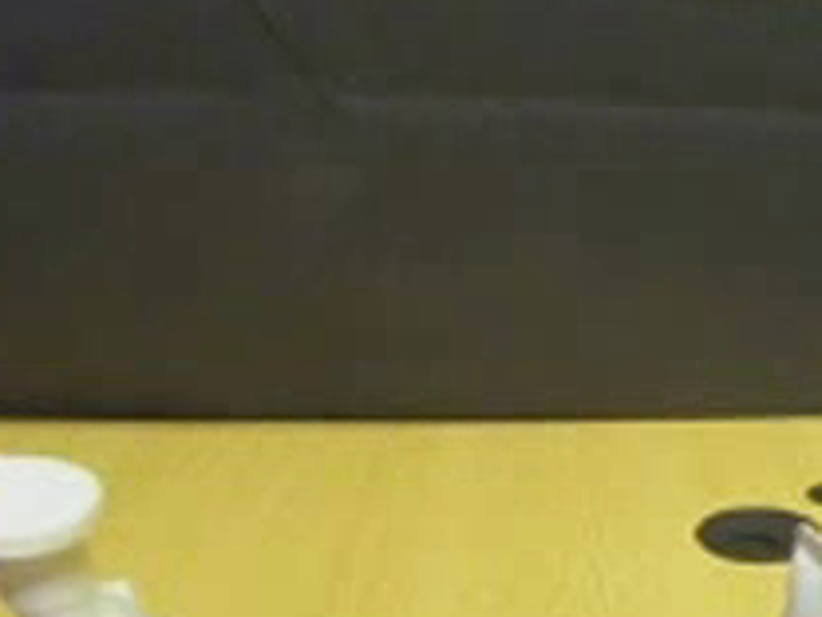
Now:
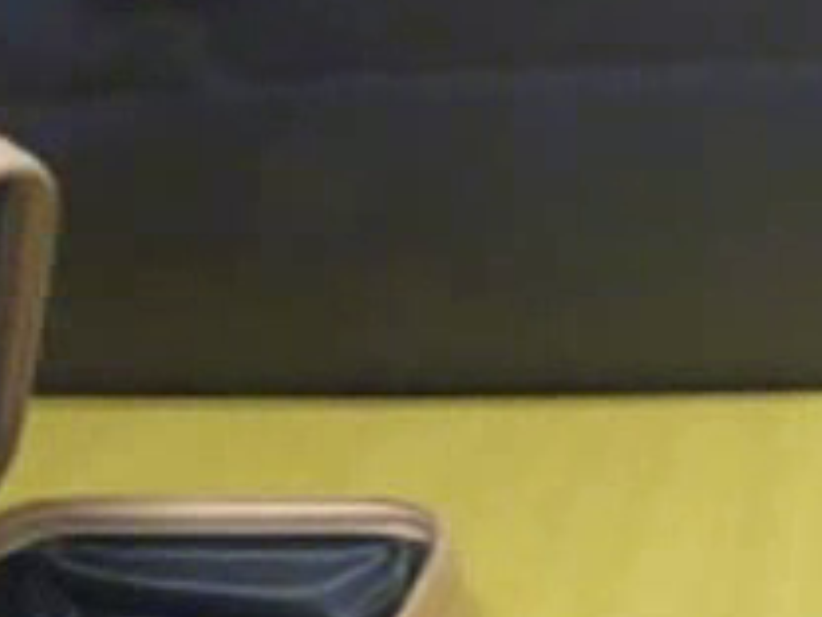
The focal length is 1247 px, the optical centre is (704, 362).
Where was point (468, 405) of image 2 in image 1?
out of view
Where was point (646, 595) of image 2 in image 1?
out of view
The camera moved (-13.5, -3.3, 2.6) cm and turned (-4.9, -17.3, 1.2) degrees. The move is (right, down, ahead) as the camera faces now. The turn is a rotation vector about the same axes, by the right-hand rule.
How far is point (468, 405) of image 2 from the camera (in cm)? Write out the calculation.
In image 1: out of view, so can't triangulate
Depth ≈ 66.4 cm
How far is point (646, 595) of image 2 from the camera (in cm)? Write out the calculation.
In image 1: out of view, so can't triangulate
Depth ≈ 49.9 cm
